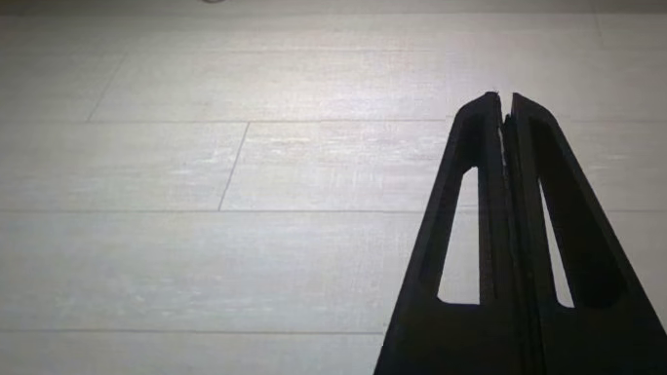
<question>What's the z-distance of the surface at (62, 76) from the camera?
A) 2.478 metres
B) 0.658 metres
C) 1.277 metres</question>
<answer>C)</answer>
<question>Who is nearer to the camera, the surface at (278, 3) or the surface at (107, 125)?
A) the surface at (278, 3)
B) the surface at (107, 125)</question>
<answer>B)</answer>
<question>From this vantage point, how far off is the surface at (284, 169)?
A) 1.738 metres
B) 1.042 metres</question>
<answer>B)</answer>
<question>Determine whether the surface at (326, 304) is positioned at a distance of less than 1.6 metres from the camera.
A) Yes
B) No</question>
<answer>A)</answer>
<question>the depth at the surface at (415, 106)?
A) 1.097 metres
B) 0.698 metres</question>
<answer>A)</answer>
<question>Need depth of the surface at (199, 49) from the camera.
A) 5.598 metres
B) 1.281 metres
C) 2.678 metres
D) 11.701 metres</question>
<answer>B)</answer>
<question>Could you tell me how far apart the surface at (107, 125) and the surface at (415, 106) really are?
A) 0.532 metres
B) 0.909 metres</question>
<answer>A)</answer>
